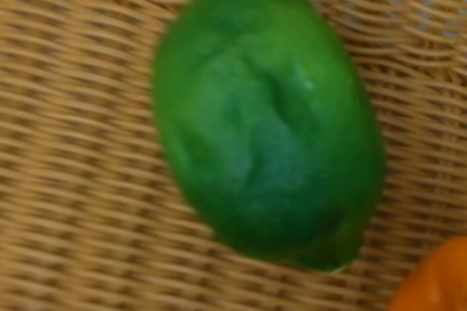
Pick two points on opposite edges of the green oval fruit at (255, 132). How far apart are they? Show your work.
Real size ≈ 6.0 cm
Opposite edges: (171, 168), (363, 88)
Size in pixels = √((363 - 171)² + (168 - 88)²) = 208 px
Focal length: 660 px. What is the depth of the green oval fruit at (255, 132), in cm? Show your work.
Depth = focal length · real size / size in pixels = 660 · 6.0 / 208 = 19.0 cm
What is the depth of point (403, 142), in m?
0.248
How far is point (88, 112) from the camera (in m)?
0.242
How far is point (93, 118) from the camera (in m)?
0.242
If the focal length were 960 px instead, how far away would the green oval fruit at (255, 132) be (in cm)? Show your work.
Depth = focal length · real size / size in pixels = 960 · 6.0 / 208 = 27.7 cm
